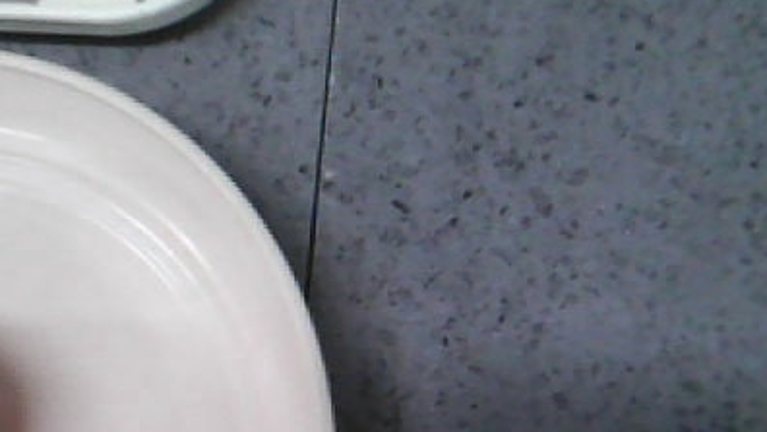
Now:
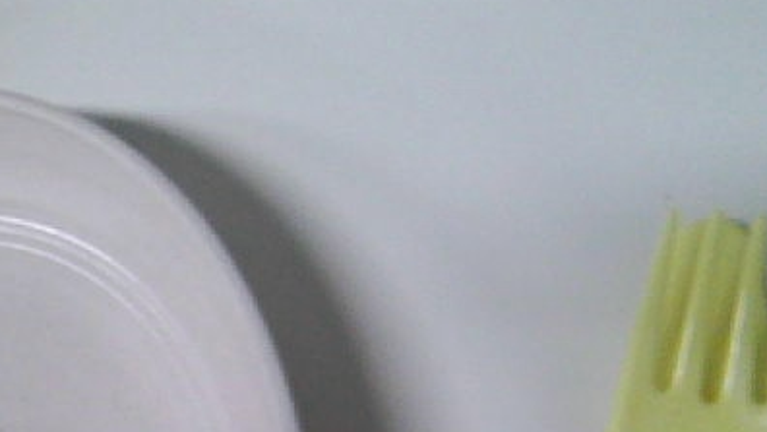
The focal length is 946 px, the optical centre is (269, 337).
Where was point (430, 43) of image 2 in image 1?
out of view
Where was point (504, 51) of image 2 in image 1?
out of view
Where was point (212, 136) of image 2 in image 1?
out of view
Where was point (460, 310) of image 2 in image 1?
out of view
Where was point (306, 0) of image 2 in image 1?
out of view
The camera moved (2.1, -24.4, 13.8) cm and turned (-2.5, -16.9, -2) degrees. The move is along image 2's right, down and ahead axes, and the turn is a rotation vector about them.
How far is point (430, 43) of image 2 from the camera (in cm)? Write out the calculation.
Match in image 1: out of view, so can't triangulate
Estimated depth: about 15.8 cm
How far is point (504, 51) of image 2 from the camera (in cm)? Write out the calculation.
Match in image 1: out of view, so can't triangulate
Estimated depth: about 15.1 cm
